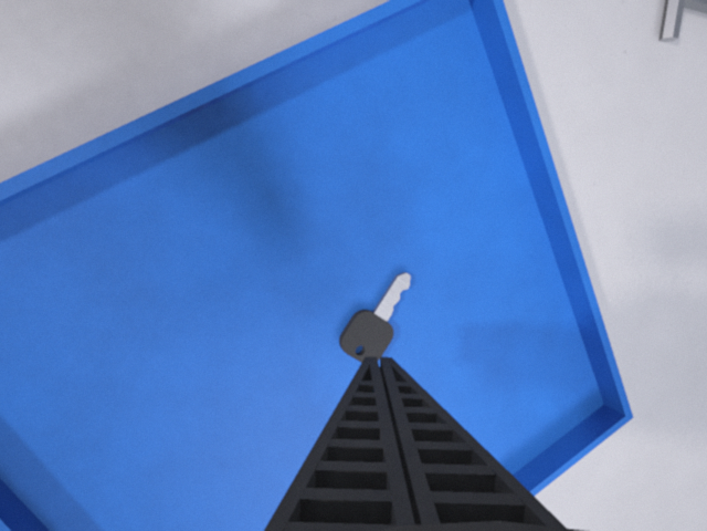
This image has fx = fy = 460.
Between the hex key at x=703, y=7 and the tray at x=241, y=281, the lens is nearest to the tray.
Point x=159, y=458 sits six inches from the camera.
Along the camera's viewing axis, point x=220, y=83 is five inches out.
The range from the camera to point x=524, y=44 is seven inches.
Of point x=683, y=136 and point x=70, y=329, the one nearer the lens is point x=70, y=329.
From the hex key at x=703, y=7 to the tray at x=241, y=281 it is nine inches.
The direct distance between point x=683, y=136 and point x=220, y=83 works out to eight inches.
